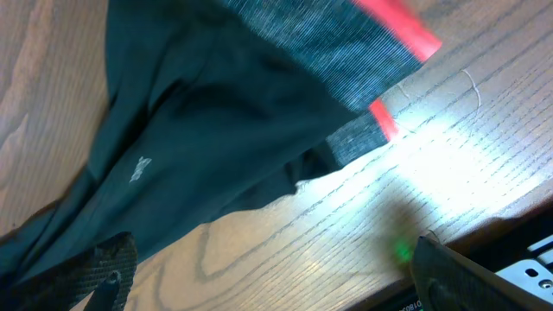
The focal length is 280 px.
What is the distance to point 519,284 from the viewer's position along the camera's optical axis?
0.760 ft

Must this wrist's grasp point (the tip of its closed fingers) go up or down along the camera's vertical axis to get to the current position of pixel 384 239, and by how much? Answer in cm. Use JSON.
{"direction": "down", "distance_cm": 4.5}

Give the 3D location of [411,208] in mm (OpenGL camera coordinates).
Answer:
(119, -47, -241)

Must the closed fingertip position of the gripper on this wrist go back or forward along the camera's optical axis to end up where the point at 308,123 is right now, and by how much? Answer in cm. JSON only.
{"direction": "forward", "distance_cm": 11.3}

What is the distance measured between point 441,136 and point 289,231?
15.5 cm

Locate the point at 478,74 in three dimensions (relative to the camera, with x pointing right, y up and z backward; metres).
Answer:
(0.135, 0.053, -0.184)

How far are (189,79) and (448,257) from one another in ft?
0.648

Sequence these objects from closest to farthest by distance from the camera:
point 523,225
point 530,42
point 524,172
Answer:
point 530,42
point 524,172
point 523,225

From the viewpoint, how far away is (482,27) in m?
0.171

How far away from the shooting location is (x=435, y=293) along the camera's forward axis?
8.2cm

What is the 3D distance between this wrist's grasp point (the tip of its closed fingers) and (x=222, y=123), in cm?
13.9

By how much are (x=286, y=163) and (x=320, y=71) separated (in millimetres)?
79

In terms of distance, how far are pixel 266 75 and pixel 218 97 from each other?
0.135 feet

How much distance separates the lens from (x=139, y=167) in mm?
242

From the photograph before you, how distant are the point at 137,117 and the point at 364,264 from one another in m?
0.252

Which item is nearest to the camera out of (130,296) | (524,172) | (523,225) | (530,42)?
(530,42)

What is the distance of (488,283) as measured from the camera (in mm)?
66

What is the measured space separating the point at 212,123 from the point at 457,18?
17.6cm

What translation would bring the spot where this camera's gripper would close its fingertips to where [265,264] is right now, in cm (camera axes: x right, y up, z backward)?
(-0.9, -8.3, -20.3)

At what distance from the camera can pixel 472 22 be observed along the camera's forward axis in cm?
17.1

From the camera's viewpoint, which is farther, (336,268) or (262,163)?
(336,268)

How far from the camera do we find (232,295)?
1.084 feet

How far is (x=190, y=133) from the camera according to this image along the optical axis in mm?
220

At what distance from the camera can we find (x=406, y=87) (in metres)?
0.194

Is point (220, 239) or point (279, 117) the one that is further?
point (220, 239)

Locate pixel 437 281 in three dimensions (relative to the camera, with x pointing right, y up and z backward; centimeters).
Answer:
(4.7, -3.7, -8.0)
